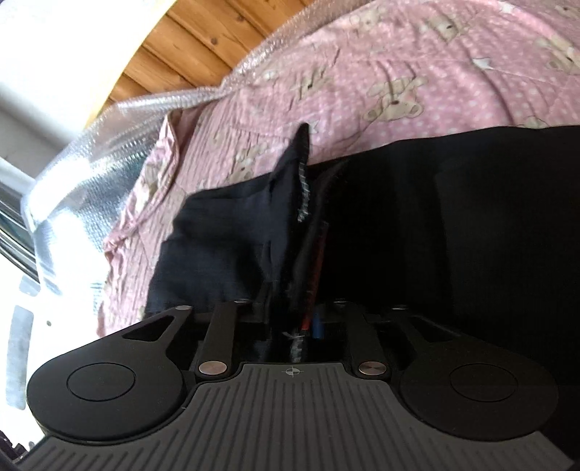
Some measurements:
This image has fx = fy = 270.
Report the depth value at the spot at pixel (180, 132). Around 47.2 centimetres.
Tell me the distance from the viewpoint to the spot at pixel (305, 430). About 4.2 centimetres from the camera.
From the camera's point of view, how much farther is the spot at pixel (160, 186) than the spot at pixel (233, 349)? About 37.4 centimetres.
Which has the larger depth value, the spot at pixel (294, 421) or the spot at pixel (111, 300)? The spot at pixel (111, 300) is more distant.
From this vantage point, how far off is the spot at pixel (156, 421)? I'd say 3.9 centimetres.
Distance of the spot at pixel (233, 349) relative to the spot at pixel (294, 421)? Around 3.0 centimetres.
Measure the spot at pixel (160, 186) to the spot at pixel (111, 300), straight line. About 25.7 centimetres apart.
